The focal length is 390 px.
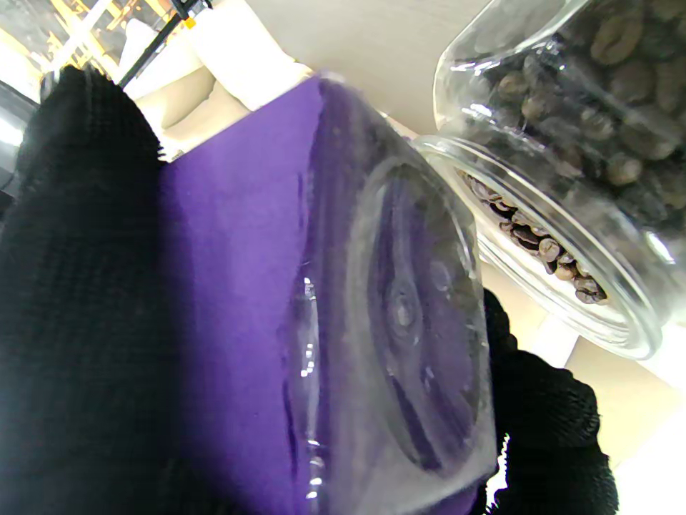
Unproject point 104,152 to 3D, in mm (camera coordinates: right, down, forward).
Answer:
(-37, -16, 58)

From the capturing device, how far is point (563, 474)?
3.94 inches

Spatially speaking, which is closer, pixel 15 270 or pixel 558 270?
pixel 15 270

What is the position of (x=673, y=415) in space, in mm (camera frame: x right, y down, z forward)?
(264, 127, 329)

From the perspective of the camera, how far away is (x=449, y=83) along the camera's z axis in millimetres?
120

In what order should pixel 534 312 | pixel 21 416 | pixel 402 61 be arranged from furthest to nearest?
pixel 402 61, pixel 534 312, pixel 21 416

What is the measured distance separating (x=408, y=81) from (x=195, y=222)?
0.534 m

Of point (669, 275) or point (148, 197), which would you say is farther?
point (669, 275)

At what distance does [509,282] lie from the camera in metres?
0.418

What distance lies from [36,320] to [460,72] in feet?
0.378

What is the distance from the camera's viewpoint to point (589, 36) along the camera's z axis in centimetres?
8.8

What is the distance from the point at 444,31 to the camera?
0.375 m

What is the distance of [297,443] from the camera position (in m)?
0.050

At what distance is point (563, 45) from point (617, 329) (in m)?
0.080

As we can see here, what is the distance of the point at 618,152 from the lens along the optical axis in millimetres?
89

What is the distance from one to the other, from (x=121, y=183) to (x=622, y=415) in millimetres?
421

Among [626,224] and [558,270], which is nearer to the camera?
[626,224]

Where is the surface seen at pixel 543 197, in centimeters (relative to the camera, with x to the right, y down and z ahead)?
(4.6, -1.4, 9.5)

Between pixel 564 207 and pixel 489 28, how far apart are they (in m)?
0.052

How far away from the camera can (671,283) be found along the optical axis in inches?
3.91

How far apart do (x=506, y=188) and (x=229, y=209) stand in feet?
0.223

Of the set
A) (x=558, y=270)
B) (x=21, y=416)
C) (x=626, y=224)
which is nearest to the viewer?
(x=21, y=416)

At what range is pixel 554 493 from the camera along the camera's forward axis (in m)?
0.100
